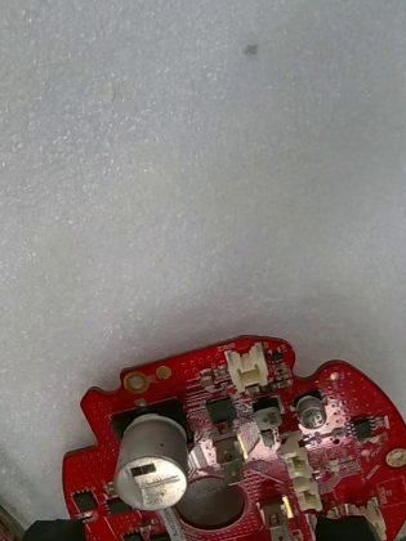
### Need depth of the round red circuit board at (235, 474) from the camera.
[A] 12.3cm
[B] 45.6cm
[C] 23.7cm
[D] 6.4cm
A

### Tell me how far into the scene the surface at (101, 459) sits, measured from the camera.
[A] 7.6cm
[B] 12.4cm
B

### Work out how far the surface at (101, 459) is from the surface at (373, 493).
[A] 7.2cm
[B] 12.2cm
A

### Measure the surface at (297, 70) to the round red circuit board at (235, 474), straight line.
[A] 9.5cm
[B] 5.7cm
A

### Next, the distance between the surface at (117, 339) and the surface at (246, 222).
[A] 4.1cm
[B] 2.3cm
A

### Depth to the surface at (246, 222), please.
[A] 19.2cm
[B] 7.1cm
[C] 11.7cm
C

